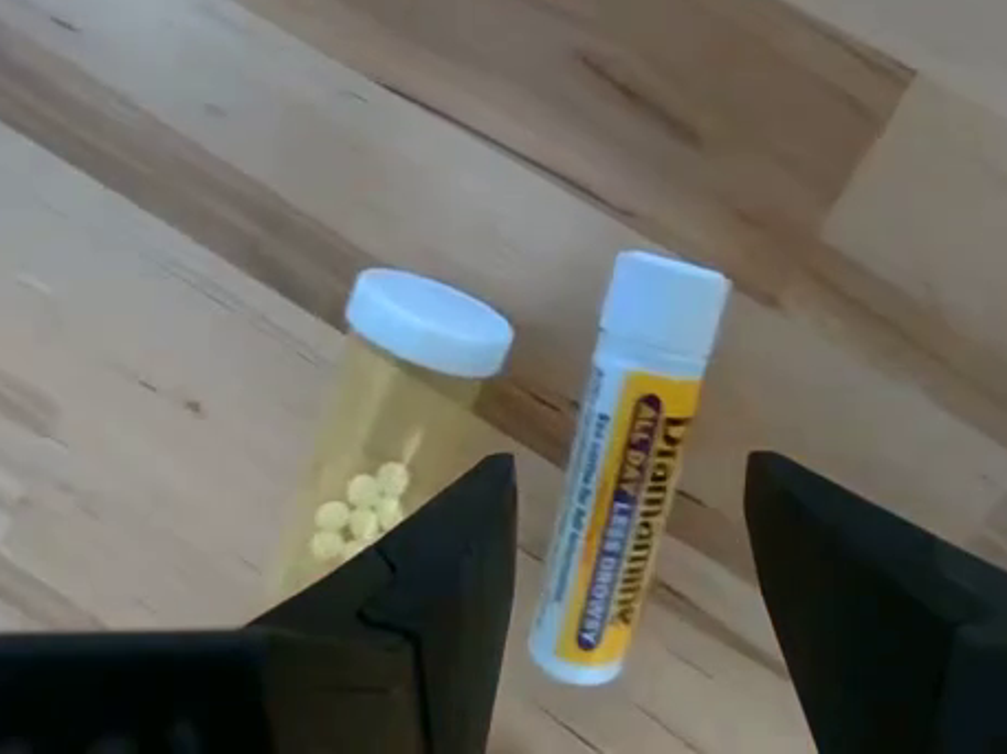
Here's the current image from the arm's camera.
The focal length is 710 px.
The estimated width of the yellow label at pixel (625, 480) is 1.1 centimetres.
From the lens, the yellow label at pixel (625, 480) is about 11.2 centimetres away.
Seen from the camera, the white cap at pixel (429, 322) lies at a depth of 11.7 centimetres.
